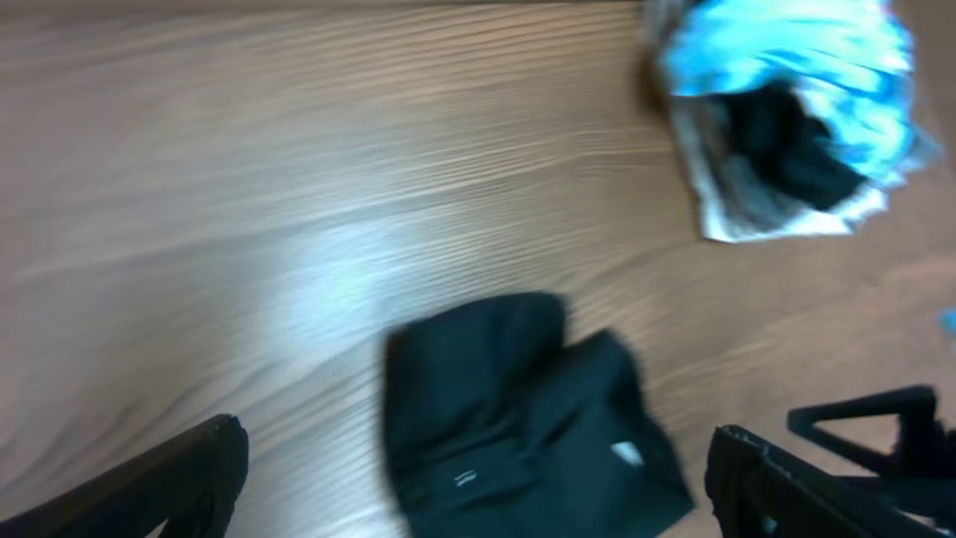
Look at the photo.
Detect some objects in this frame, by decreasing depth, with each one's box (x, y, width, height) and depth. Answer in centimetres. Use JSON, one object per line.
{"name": "black cloth", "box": [717, 81, 149, 130], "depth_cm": 41.7}
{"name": "blue cloth", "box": [662, 0, 255, 187], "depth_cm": 39.1}
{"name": "black cloth", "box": [384, 293, 308, 245], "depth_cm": 33.6}

